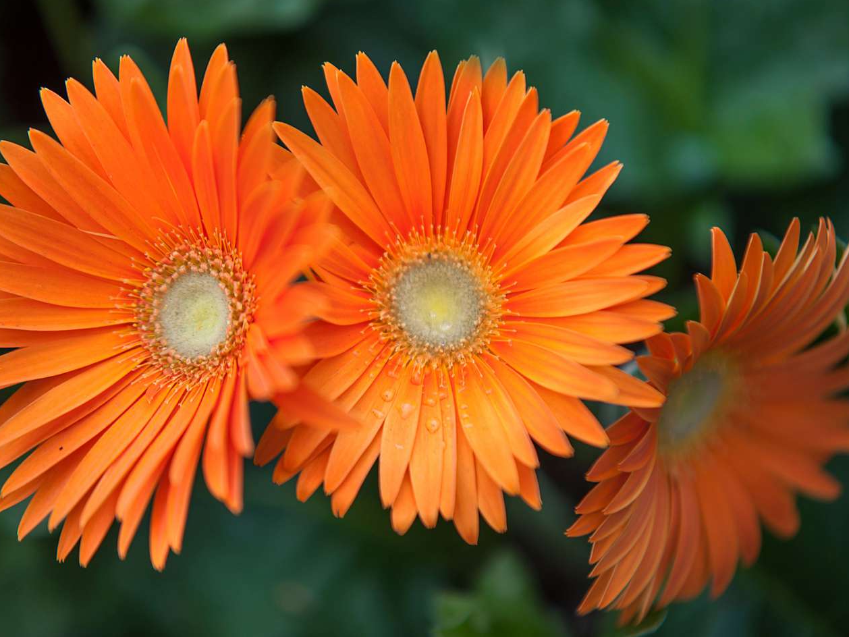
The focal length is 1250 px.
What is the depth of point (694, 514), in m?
0.224
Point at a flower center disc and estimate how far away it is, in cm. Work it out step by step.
Position in the image: (194, 306)
Edge pixels: (190, 382), (198, 233)
Apparent size = √((198 − 190)² + (382 − 233)²) = 149 px
True size ≈ 2.8 cm
Distance = focal length × true size / apparent size = 1250 × 2.8 / 149 = 23.5 cm
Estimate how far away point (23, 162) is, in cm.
20.7
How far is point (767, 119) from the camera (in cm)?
28.4
